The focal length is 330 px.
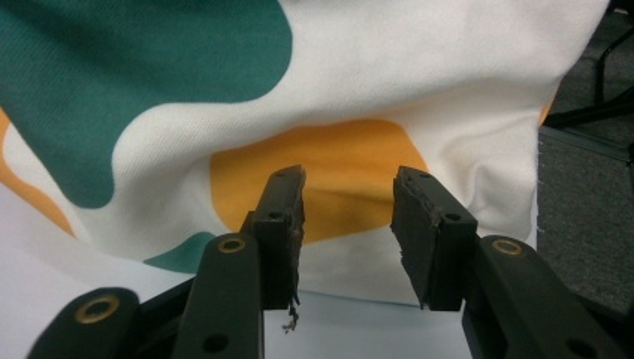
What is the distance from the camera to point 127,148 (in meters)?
0.11

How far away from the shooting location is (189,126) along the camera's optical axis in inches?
4.40

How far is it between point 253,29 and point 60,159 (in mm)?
81

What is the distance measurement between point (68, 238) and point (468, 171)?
0.23m

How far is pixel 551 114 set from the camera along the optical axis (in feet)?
3.97

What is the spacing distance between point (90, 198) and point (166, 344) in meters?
0.09

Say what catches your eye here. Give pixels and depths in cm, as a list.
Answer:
- bag (411, 68): 12.5 cm

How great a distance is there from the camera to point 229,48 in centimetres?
11.5

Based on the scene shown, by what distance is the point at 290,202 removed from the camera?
3.30 inches

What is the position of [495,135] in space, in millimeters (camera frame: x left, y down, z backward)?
(-82, -20, -148)

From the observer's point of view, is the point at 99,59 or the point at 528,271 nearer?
the point at 528,271

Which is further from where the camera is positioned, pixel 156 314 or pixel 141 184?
pixel 141 184

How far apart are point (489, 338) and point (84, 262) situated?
21.6 cm

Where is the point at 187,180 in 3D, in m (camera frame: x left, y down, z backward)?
(0.054, 0.001, -0.137)

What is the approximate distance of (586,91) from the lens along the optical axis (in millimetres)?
1292

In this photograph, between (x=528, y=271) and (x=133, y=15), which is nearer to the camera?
(x=528, y=271)

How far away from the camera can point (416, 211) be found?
8.7 centimetres

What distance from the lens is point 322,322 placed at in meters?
0.18
